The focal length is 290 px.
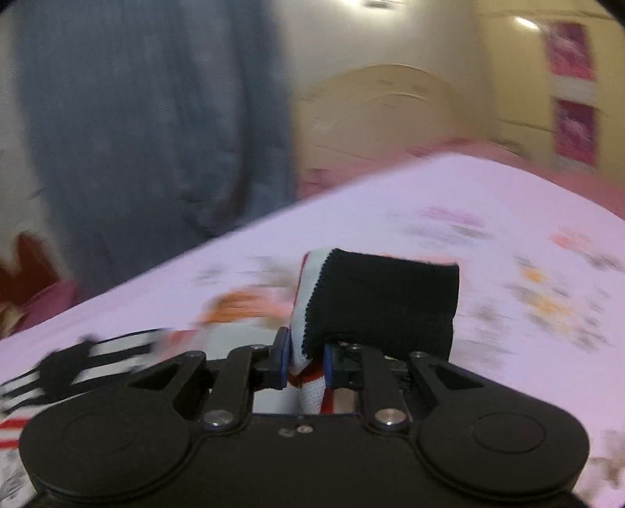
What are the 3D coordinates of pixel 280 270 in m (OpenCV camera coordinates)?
(-0.037, 0.006, 0.391)

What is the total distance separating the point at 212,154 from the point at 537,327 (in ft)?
4.570

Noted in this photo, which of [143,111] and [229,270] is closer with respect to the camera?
[229,270]

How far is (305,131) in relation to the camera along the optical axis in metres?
1.442

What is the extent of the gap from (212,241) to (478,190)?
50.52 inches

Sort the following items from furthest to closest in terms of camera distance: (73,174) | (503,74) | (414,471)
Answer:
(503,74) → (73,174) → (414,471)

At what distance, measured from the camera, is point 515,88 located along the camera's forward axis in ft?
4.732

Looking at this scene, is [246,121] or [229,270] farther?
[246,121]

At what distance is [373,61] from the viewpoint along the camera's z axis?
135.6 cm

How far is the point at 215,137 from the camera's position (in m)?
1.211

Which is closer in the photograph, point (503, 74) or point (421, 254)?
point (421, 254)

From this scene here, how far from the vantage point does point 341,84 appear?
4.513 feet

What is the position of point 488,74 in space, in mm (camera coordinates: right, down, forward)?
(1422, -1507, 1572)

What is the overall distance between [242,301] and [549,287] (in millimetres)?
358

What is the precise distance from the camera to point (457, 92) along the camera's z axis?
1.568 metres

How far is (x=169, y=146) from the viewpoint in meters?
1.199

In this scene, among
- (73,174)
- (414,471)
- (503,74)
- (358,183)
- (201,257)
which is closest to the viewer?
(414,471)

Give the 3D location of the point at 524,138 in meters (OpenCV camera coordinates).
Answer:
(1.678, -0.988, 1.609)

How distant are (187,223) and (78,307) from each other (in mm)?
1003

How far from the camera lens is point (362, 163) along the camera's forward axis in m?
1.605

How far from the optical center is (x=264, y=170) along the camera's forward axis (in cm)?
135.4

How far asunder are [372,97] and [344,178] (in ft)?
1.762

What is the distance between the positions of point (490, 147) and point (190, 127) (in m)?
1.986
